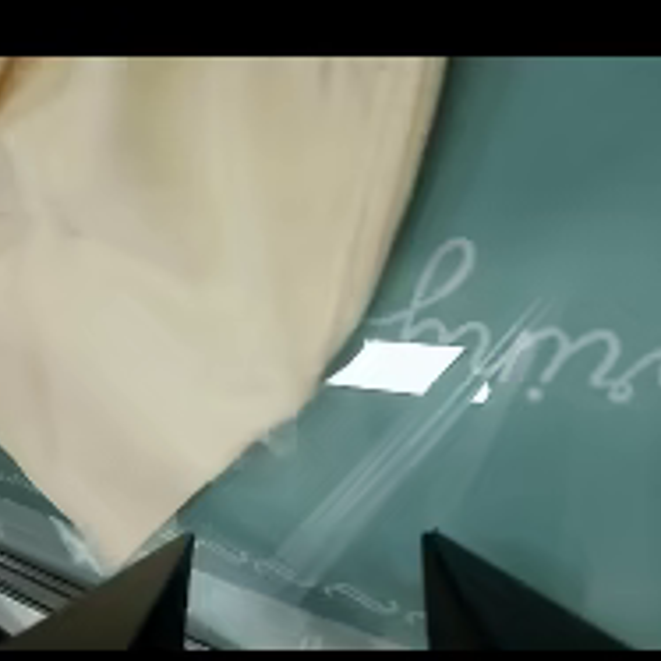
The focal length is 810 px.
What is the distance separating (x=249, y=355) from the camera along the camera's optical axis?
0.830 ft

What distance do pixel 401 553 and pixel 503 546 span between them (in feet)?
0.145

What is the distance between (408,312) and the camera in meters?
0.219

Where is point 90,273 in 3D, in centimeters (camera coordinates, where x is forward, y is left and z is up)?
(28.1, 8.3, 2.0)

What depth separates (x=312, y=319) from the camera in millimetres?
231

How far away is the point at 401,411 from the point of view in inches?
9.44

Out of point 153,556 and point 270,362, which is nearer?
point 153,556

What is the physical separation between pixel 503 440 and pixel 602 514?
32 millimetres

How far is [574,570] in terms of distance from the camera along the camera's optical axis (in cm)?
23.1

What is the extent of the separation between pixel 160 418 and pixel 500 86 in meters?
0.180

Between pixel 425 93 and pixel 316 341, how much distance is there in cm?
8.2

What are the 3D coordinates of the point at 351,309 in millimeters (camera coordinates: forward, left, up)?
(221, -6, 6)

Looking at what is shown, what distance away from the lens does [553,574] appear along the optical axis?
23.6cm

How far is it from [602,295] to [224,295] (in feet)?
0.366

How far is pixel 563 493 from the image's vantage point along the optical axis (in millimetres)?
219

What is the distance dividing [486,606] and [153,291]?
0.518ft

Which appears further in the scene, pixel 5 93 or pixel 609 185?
pixel 5 93

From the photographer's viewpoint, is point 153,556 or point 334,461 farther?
point 334,461

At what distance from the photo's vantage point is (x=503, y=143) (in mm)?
179

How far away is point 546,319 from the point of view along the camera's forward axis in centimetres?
19.5

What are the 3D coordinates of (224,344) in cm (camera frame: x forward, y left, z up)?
(25.7, 3.4, -0.5)
